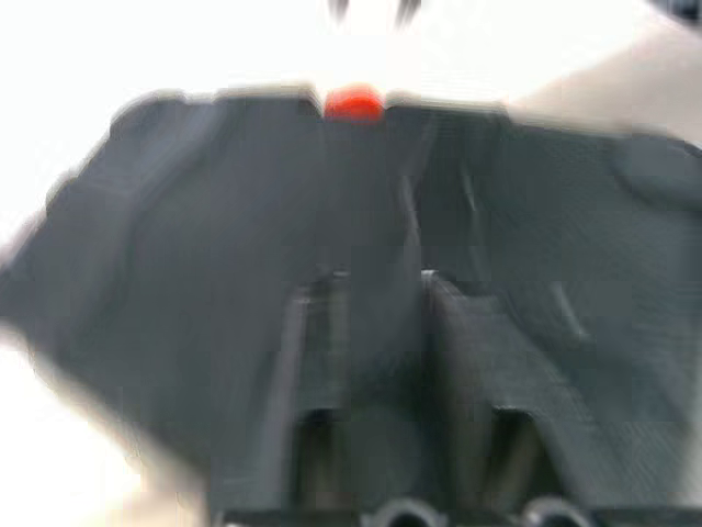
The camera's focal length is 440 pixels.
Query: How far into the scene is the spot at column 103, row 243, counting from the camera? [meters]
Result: roughly 0.156 meters
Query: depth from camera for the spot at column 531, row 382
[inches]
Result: roughly 2.5 inches
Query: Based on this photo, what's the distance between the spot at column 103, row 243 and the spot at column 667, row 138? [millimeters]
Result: roughly 210 millimeters
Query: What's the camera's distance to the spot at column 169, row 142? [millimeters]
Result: roughly 168 millimeters
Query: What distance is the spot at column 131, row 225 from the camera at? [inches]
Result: roughly 6.2 inches
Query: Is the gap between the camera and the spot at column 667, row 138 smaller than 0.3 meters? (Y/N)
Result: Y
